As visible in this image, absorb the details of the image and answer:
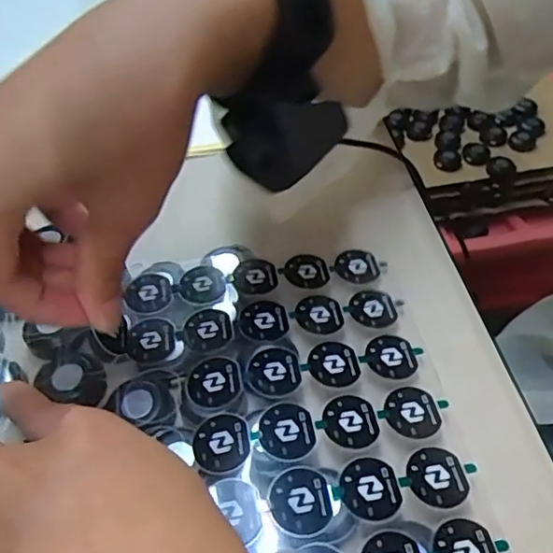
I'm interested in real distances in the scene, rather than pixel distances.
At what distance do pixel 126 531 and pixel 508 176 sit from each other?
607mm

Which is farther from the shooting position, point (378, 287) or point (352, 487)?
point (378, 287)

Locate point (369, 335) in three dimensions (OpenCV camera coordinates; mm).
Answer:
(45, 29, 274)

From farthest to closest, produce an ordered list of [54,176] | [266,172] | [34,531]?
1. [266,172]
2. [54,176]
3. [34,531]

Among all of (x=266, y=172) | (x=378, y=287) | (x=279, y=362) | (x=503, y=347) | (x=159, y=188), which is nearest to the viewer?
(x=159, y=188)

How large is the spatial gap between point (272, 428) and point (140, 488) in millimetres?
87

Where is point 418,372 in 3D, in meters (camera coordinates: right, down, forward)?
(0.065, 0.044, 0.261)

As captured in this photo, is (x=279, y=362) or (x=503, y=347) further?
(x=503, y=347)

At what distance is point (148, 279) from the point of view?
294mm

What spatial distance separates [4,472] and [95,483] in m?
0.04

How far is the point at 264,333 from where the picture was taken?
0.888 ft

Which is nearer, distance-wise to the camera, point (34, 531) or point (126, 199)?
point (34, 531)

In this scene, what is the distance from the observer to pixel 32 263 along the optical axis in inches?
9.04

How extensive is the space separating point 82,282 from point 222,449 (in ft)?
0.29

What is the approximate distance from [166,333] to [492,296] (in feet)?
1.76

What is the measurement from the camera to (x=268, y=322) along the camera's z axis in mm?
275

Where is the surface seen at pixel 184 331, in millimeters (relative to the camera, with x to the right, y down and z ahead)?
(-45, 26, 275)

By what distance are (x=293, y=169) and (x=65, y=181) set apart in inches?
3.54

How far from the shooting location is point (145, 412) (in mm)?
249

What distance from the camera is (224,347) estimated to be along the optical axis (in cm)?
26.6

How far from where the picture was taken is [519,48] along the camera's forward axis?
0.957 ft

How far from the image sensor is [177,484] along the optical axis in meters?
0.17

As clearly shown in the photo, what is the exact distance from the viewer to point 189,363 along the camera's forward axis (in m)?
0.27
